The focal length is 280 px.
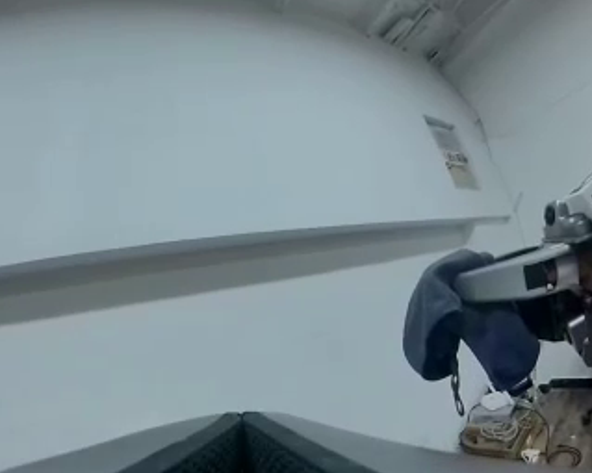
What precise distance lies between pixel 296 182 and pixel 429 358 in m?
0.937

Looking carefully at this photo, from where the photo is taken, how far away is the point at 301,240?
4.040 ft

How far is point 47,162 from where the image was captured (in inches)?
27.22

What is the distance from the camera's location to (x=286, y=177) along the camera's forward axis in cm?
110.1

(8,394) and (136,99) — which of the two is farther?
(136,99)

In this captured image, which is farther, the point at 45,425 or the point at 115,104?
the point at 115,104

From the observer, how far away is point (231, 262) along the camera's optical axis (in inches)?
41.02

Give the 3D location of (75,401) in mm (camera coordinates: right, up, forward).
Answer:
(-691, -518, 613)

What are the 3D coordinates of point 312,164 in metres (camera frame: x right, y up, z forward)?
(0.074, 0.305, 1.193)

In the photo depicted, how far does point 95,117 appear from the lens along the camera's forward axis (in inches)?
32.38

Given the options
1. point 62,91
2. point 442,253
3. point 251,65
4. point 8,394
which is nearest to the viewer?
point 8,394

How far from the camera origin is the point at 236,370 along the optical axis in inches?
36.00

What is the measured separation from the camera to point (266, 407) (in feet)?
3.006

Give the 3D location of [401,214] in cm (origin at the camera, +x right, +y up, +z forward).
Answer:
(51.3, 11.4, 136.9)

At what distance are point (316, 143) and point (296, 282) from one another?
0.616 m

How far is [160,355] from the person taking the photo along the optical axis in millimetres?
804

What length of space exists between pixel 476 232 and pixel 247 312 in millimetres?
1860

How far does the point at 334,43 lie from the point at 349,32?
0.326 meters

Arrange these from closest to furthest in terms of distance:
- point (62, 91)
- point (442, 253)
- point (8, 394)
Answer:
point (8, 394), point (62, 91), point (442, 253)

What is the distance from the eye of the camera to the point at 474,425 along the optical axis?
129.8 centimetres

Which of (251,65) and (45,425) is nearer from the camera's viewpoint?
(45,425)

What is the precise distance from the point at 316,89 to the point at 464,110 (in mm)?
1775

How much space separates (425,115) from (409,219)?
982 mm
